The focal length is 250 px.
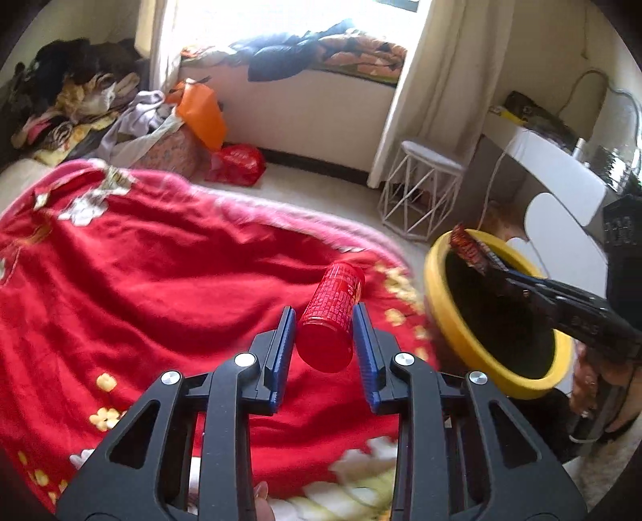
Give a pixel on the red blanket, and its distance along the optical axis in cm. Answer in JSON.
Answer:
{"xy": [141, 280], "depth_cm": 18.6}

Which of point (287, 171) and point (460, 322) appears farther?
point (287, 171)

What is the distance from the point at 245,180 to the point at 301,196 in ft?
1.089

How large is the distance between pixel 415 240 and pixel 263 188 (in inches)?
33.98

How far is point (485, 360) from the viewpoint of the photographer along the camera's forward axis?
17.9 cm

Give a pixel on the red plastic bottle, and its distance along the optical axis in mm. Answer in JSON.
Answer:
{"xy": [332, 314], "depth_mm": 108}

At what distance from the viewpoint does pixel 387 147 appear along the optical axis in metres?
1.074

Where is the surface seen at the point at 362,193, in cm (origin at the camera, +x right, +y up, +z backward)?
(24.4, 37.4, -143.8)

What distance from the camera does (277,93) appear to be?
1201 mm

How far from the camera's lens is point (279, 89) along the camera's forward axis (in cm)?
118.2

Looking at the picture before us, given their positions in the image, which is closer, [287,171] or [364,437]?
[364,437]

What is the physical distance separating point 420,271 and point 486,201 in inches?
25.07

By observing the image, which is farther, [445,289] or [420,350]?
[445,289]

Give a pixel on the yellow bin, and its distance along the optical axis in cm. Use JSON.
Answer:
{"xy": [462, 340], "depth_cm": 19.9}

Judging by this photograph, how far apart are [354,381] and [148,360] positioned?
6.31 inches

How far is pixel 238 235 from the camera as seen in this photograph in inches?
10.21

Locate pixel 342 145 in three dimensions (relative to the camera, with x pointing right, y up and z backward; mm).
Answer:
(128, 659, -1368)

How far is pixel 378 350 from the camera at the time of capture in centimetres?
7.9

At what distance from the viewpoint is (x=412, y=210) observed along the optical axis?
4.436 feet

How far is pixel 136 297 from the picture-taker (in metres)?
0.170
